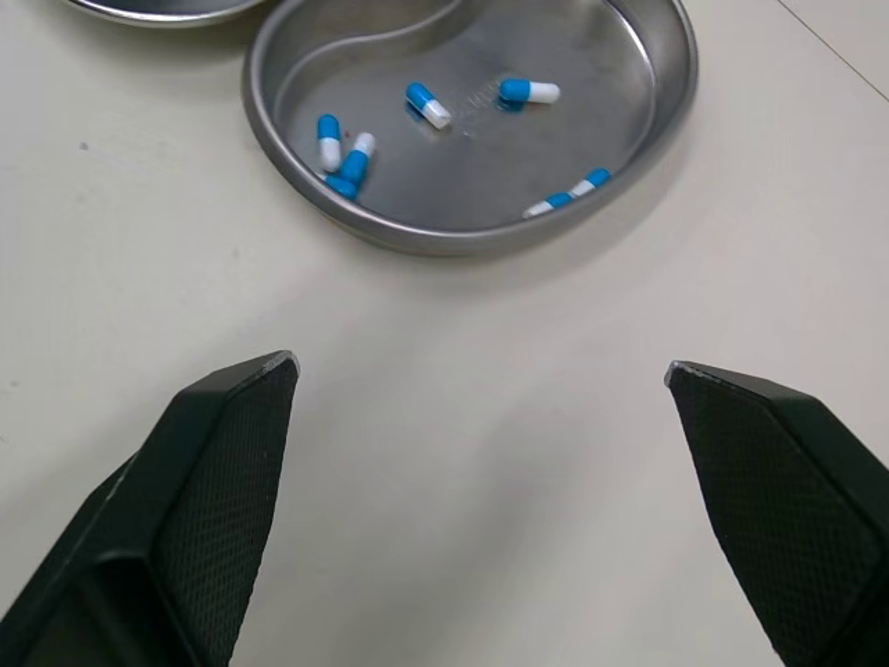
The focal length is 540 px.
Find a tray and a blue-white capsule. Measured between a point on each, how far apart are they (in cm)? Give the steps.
Tray: pixel (446, 193), depth ≈ 18.8 cm
Blue-white capsule: pixel (421, 97), depth ≈ 19.5 cm
Offset across the image ≈ 3.8 cm
Depth offset = 19.5 - 18.8 = 0.7 cm
Distance = √(offset across the image² + depth offset²) = √(3.8² + 0.7²) = 3.9 cm
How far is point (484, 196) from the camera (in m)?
0.191
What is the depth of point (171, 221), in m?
0.166
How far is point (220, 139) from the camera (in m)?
0.177
